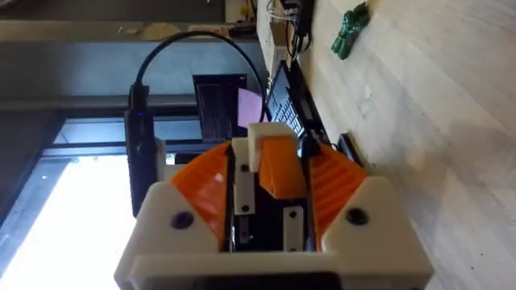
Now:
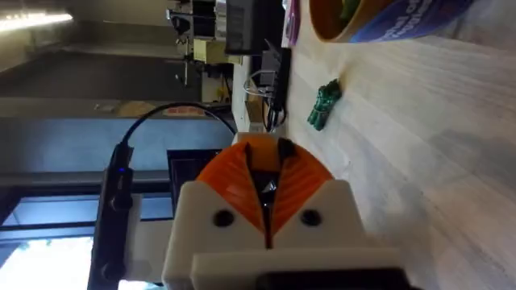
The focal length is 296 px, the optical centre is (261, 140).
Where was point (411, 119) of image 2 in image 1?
[438, 52]
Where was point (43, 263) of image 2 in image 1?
[92, 177]
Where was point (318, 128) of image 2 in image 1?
[342, 57]
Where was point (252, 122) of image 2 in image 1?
[277, 46]
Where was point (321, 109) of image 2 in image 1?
[346, 37]
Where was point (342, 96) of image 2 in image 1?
[369, 22]
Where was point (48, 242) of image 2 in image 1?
[95, 158]
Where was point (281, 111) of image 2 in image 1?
[306, 36]
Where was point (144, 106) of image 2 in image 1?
[168, 28]
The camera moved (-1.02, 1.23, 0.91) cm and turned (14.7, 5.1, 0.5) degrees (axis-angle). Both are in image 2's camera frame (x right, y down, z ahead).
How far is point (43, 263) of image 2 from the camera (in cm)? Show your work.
In image 1: (92, 177)
Lens distortion: small
Without the rotation = (92, 177) rotated by (-14.7, -5.1, -0.5) degrees = (42, 265)
Disparity in y = 265 - 263 = 2 px, too small to triangulate
Depth by eye ~ 281.6 cm
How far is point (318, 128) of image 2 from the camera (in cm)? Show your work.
In image 1: (342, 57)
Lens distortion: small
Without the rotation = (342, 57) rotated by (-14.7, -5.1, -0.5) degrees = (311, 135)
Disparity in x = 311 - 318 = -7 px, too small to triangulate
Depth by eye ~ 53.8 cm
